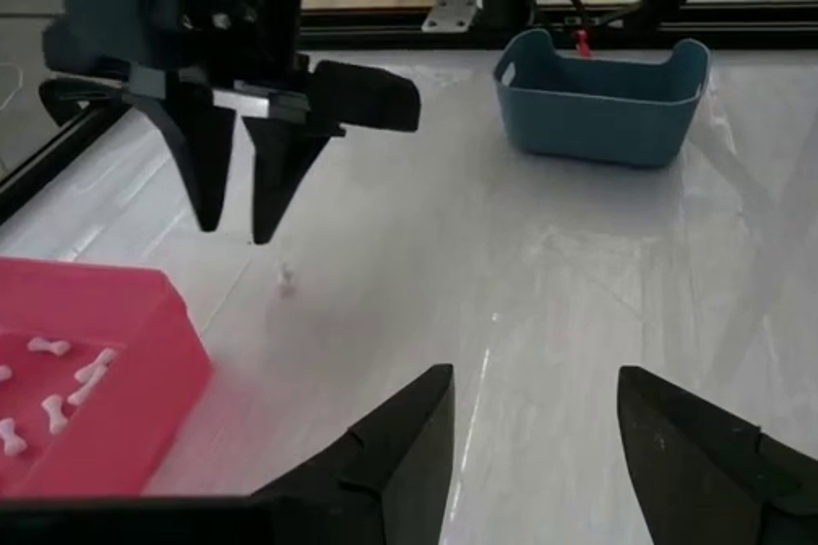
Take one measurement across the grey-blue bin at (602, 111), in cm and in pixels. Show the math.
True span ~ 13.9 cm
Opposite edges: (497, 92), (696, 105)
Span in the image = sqrt((696 - 497)**2 + (105 - 92)**2) = 199 px
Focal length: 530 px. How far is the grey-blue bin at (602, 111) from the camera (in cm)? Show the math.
Depth = focal length * true span / span in the image = 530 * 13.9 / 199 = 37.0 cm
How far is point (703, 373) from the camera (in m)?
0.283
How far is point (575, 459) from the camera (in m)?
0.257
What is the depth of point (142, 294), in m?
0.278
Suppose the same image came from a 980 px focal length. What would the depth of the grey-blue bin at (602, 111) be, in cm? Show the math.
Depth = focal length * true span / span in the image = 980 * 13.9 / 199 = 68.5 cm
